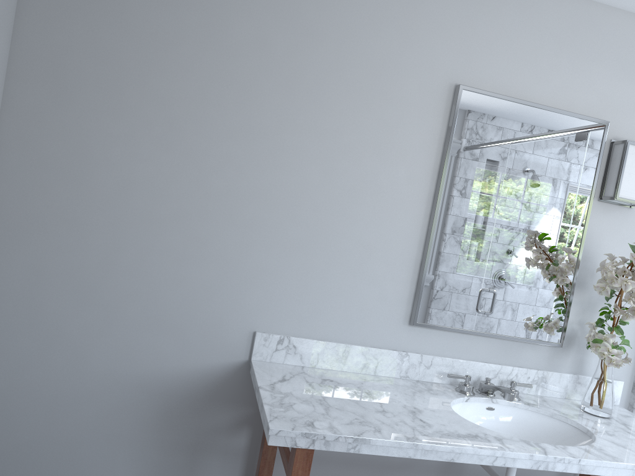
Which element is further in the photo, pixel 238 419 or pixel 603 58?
pixel 603 58

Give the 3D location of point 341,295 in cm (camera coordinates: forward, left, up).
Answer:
(217, -9, -23)

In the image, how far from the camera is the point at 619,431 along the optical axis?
207 cm

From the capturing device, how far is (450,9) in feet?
7.09

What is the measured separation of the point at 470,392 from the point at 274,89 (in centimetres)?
140

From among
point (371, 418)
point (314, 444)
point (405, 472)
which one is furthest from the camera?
point (405, 472)

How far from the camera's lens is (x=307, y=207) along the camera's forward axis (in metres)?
2.11

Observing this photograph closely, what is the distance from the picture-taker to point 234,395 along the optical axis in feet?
6.95

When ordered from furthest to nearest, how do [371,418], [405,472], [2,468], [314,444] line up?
[405,472] > [2,468] > [371,418] > [314,444]

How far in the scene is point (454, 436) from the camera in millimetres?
1691

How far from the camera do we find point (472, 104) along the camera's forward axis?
86.0 inches

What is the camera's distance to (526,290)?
2299 mm

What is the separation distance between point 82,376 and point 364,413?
1.04 m

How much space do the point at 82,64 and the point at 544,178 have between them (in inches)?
72.1

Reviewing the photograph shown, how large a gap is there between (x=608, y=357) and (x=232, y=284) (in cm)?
145

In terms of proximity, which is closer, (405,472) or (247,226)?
(247,226)

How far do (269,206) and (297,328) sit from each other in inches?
19.3

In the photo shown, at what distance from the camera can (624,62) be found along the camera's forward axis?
233cm

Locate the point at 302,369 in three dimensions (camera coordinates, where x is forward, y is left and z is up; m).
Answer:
(2.10, 0.06, -0.50)

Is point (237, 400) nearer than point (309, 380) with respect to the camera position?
No

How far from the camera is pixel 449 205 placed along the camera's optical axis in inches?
86.7

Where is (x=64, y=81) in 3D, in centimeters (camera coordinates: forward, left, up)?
(191, 88, 54)

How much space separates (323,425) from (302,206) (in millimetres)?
846
